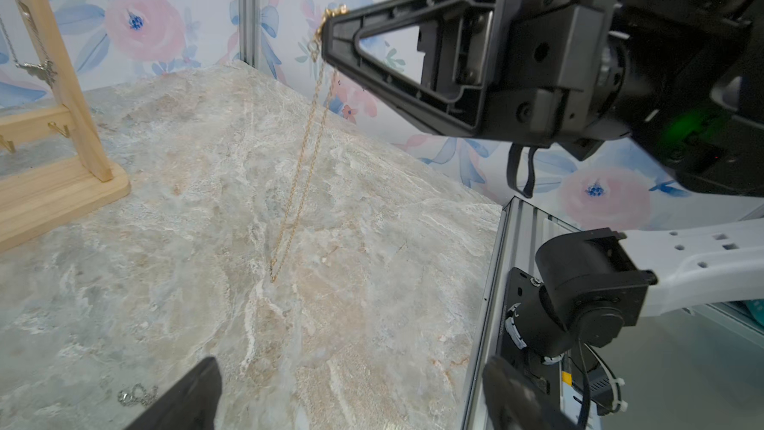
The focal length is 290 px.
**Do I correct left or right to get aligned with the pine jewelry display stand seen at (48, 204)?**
Left.

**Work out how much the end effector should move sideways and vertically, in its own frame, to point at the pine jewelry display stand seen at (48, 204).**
Left by 33.6 centimetres; down by 5.4 centimetres.

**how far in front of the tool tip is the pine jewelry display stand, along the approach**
~21.8 centimetres.

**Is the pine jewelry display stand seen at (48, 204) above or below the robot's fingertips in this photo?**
Above.

